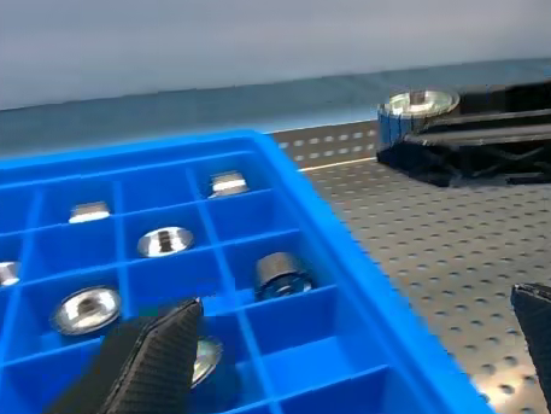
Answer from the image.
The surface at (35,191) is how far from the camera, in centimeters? Around 29.6 cm.
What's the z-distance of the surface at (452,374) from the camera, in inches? 6.1 in or so.
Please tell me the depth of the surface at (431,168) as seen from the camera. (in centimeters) Roughly 16.9 cm.
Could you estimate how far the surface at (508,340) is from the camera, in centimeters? It's 26.8 cm away.
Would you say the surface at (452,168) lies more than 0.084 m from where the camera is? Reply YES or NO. YES
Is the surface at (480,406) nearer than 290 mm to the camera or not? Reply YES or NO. YES
